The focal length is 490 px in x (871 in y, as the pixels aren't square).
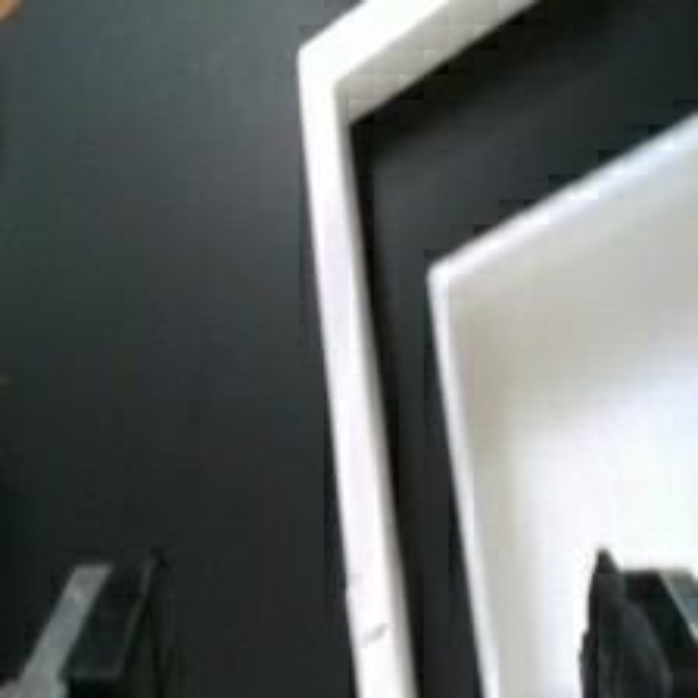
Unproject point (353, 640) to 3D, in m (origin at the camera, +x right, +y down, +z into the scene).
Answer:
(0.000, 0.093, 0.274)

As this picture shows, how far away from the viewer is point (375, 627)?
24.2cm

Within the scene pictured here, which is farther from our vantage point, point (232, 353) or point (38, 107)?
point (38, 107)

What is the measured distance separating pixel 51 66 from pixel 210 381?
0.224m

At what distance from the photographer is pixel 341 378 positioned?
0.862ft

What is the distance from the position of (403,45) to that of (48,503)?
302 millimetres

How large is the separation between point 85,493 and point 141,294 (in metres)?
0.086

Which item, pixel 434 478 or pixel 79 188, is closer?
pixel 434 478

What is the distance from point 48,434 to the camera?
1.180ft

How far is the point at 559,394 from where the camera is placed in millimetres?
189

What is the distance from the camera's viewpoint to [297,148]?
12.68 inches

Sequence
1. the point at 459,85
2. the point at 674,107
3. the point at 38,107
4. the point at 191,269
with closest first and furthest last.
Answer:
the point at 674,107 < the point at 459,85 < the point at 191,269 < the point at 38,107

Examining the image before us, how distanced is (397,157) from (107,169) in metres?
0.224

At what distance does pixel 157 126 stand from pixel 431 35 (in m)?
0.204

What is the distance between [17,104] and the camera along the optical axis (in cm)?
41.1

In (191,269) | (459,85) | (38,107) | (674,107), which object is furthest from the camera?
(38,107)

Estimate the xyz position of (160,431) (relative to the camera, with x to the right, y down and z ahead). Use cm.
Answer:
(-12.9, 3.3, 33.0)

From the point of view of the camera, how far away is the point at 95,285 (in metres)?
0.362

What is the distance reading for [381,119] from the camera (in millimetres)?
305

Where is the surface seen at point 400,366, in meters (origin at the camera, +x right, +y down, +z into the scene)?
(0.027, 0.007, 0.283)

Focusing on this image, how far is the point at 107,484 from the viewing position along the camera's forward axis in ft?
1.110

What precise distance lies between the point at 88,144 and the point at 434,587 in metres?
0.316
